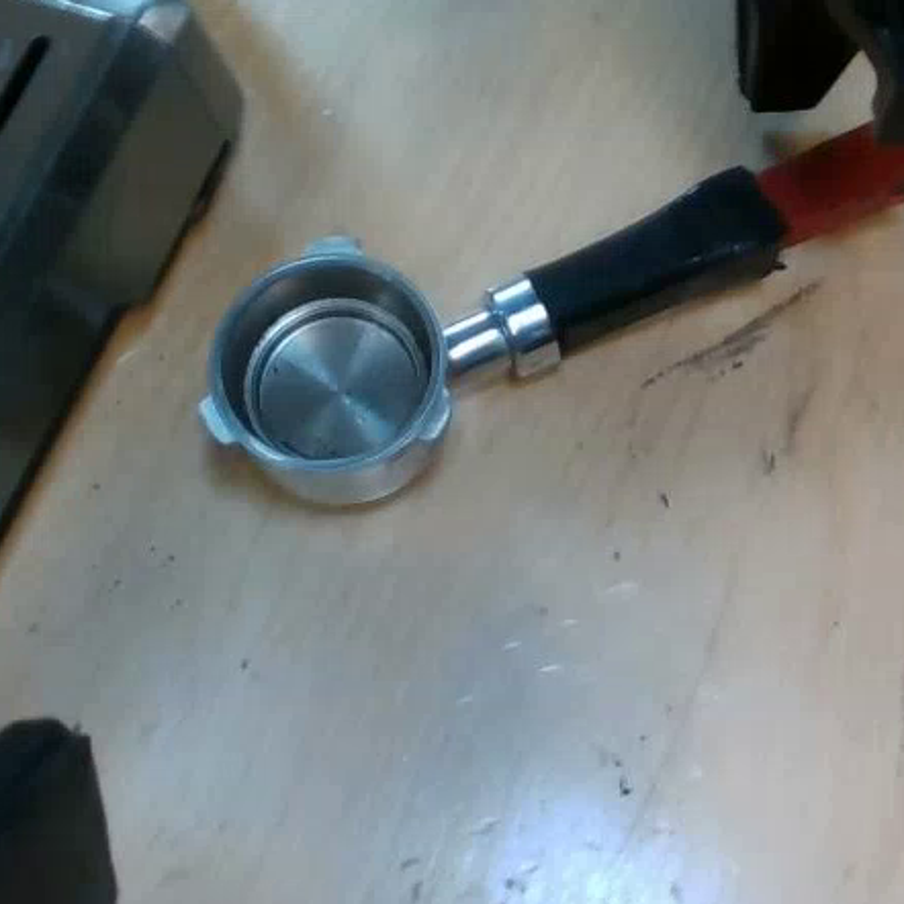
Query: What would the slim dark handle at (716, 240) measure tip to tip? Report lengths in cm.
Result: About 7.0 centimetres
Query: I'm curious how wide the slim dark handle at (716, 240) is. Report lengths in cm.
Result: About 2.5 centimetres
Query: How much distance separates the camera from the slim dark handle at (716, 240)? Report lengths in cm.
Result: About 33.7 centimetres
